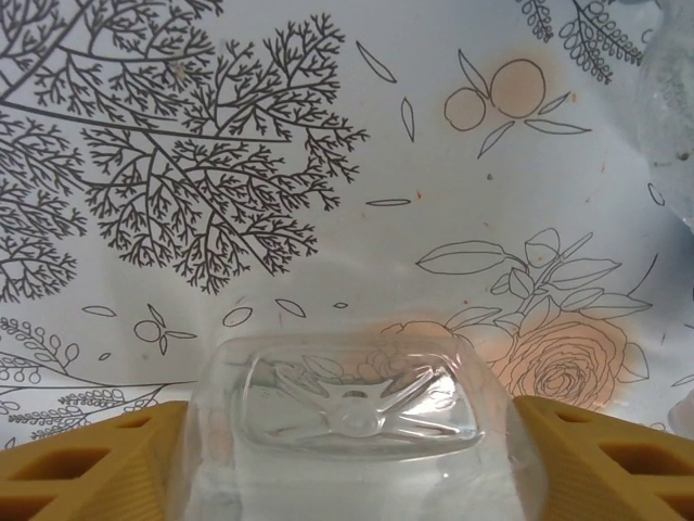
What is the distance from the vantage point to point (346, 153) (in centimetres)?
8.4

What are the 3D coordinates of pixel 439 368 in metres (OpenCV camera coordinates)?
(0.023, 0.026, 0.103)

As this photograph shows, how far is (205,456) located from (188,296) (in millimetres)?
34

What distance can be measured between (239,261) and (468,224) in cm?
5.1

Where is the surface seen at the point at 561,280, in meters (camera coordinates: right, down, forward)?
(0.053, 0.005, 0.103)

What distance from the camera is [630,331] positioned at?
112 millimetres

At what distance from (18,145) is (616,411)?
16.1cm

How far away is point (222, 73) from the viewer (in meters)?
0.076

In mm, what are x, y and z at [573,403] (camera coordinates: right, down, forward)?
(66, 41, 121)

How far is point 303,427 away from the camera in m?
0.095

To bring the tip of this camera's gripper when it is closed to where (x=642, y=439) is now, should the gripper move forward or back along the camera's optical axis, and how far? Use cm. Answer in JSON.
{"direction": "back", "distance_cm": 2.3}

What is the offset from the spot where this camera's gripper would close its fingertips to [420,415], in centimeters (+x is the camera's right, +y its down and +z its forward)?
(1.6, 0.1, 0.5)

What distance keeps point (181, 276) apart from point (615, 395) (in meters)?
0.122

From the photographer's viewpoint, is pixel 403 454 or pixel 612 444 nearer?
pixel 612 444

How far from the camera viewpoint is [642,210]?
97mm

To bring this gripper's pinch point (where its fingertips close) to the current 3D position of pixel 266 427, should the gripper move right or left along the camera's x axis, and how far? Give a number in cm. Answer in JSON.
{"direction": "left", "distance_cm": 1.9}

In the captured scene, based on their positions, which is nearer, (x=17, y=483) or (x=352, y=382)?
(x=17, y=483)

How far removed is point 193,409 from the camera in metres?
0.098

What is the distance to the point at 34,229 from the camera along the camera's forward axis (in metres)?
0.083

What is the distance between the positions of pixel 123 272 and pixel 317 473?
59mm

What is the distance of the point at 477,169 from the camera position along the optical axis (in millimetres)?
89

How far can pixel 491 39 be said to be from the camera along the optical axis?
0.258 ft

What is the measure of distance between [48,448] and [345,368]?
0.192ft

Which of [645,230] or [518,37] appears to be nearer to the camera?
[518,37]

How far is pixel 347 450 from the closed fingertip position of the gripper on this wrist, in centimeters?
0.7
